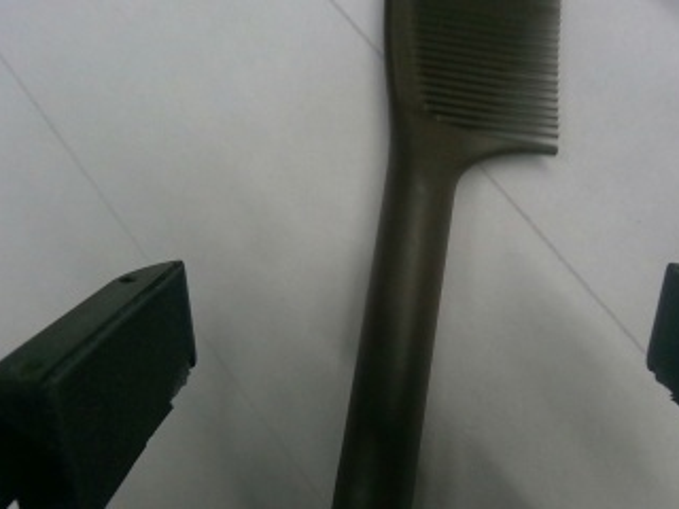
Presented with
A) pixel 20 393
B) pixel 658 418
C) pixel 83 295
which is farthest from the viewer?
pixel 83 295

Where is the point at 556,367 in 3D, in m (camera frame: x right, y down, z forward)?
(0.059, 0.031, 0.120)

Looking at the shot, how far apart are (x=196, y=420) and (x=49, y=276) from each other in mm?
62

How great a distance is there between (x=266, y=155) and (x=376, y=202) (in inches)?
1.41

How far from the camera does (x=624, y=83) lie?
12.6 cm

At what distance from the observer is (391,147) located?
125mm

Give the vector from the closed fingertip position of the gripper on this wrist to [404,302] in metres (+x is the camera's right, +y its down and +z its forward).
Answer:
(-0.002, 0.003, 0.001)

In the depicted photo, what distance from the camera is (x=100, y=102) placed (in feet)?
0.49

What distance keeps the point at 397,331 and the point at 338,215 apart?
40 mm

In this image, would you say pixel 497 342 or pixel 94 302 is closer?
pixel 94 302

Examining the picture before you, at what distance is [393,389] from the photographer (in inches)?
4.33

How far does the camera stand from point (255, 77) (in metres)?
0.14

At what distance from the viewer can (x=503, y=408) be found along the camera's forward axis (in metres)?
0.12

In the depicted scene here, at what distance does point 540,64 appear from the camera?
12.8 centimetres

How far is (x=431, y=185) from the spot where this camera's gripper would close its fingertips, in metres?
0.03

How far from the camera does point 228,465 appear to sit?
13.0 cm

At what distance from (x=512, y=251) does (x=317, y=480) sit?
0.272ft

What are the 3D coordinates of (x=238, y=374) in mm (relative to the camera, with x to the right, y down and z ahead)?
(-28, 34, 133)

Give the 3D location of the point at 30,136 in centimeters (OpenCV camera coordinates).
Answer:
(-9.5, -3.7, 15.0)

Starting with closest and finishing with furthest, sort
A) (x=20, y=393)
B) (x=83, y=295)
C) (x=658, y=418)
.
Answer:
1. (x=20, y=393)
2. (x=658, y=418)
3. (x=83, y=295)

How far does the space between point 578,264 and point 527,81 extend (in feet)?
0.17

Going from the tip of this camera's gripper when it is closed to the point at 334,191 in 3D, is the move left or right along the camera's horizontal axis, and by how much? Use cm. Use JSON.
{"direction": "left", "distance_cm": 1.9}

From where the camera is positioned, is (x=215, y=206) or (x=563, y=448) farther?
(x=215, y=206)

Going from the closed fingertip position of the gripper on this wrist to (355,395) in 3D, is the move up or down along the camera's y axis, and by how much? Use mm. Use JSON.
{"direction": "down", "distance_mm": 26}

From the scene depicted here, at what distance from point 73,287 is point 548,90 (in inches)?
5.92

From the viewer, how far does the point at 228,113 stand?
0.14 meters

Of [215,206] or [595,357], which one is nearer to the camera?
[595,357]
